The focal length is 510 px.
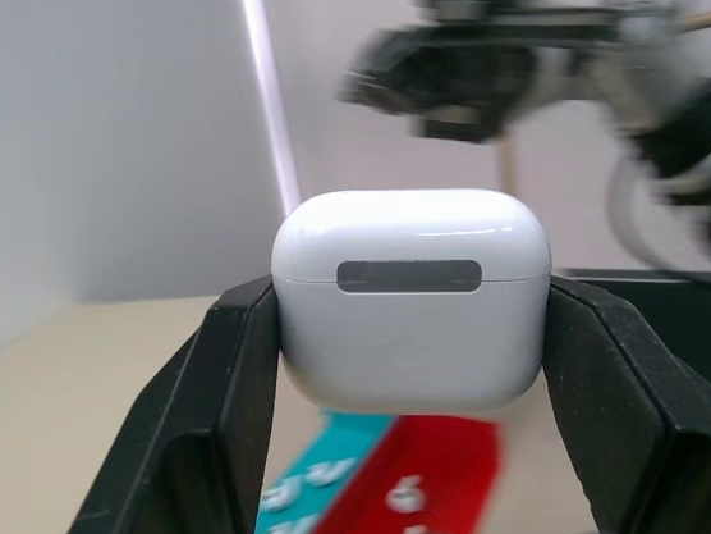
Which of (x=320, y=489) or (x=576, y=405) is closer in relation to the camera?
(x=576, y=405)

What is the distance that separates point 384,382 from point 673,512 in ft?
0.157

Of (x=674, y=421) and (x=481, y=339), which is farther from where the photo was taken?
(x=481, y=339)

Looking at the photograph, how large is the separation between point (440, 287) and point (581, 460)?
3.5 cm

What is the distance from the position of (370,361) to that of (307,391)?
14 millimetres

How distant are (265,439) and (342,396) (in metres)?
0.018

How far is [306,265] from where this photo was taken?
89 mm

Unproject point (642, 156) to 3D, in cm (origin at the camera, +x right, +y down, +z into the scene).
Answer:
(18.7, -7.2, 32.2)

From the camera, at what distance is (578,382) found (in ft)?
0.260

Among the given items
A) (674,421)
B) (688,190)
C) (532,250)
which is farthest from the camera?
(688,190)

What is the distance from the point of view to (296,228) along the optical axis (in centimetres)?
8.8

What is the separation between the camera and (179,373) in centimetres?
6.7

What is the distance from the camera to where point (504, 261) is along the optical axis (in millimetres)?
85

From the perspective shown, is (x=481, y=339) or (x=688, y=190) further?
(x=688, y=190)

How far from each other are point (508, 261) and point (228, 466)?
54 mm

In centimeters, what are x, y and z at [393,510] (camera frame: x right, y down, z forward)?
(2.5, 16.0, 32.8)

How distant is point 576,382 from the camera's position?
0.080 metres

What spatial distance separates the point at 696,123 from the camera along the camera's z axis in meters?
0.291

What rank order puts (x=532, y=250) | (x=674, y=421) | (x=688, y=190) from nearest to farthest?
(x=674, y=421) → (x=532, y=250) → (x=688, y=190)

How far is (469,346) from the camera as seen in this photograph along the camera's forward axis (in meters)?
0.091

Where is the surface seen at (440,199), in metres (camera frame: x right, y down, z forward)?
(0.014, -0.011, 0.084)

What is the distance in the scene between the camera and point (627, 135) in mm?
317
